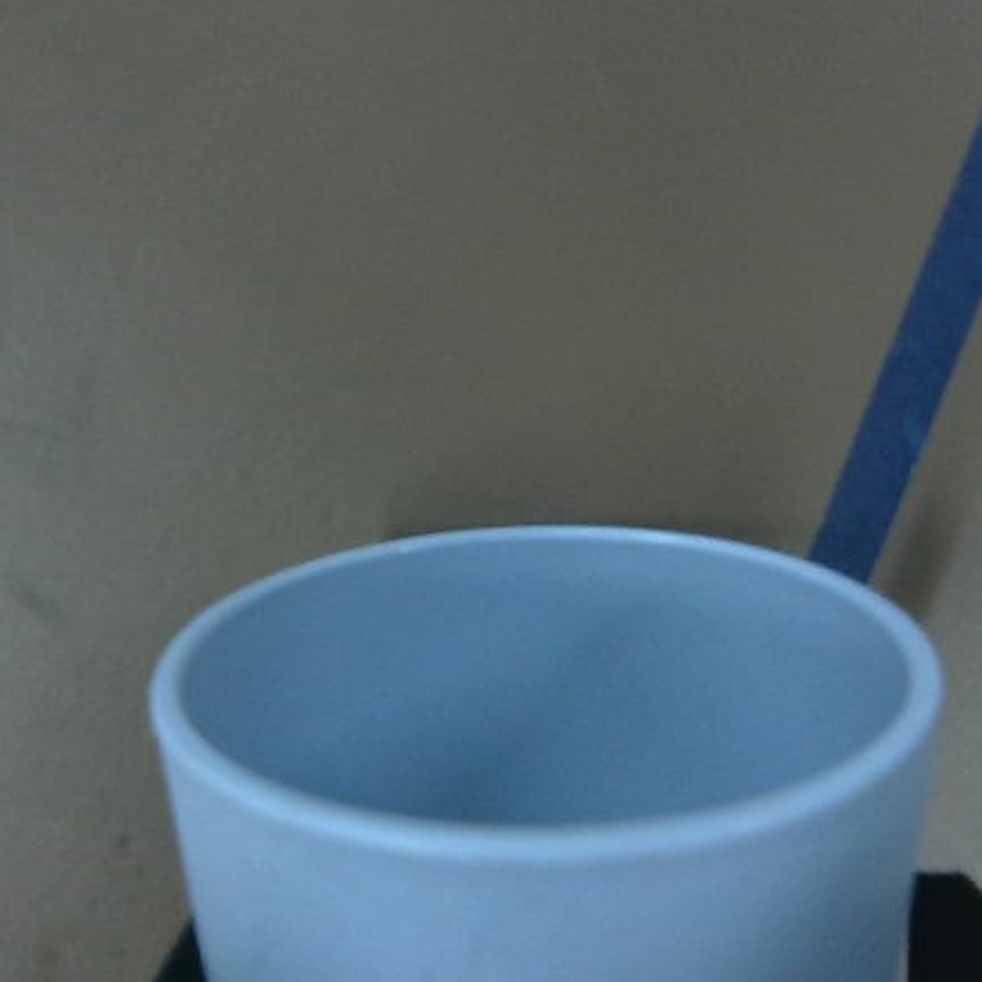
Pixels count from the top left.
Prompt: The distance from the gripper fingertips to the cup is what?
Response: The cup sits 2.1 centimetres from the gripper's fingertips.

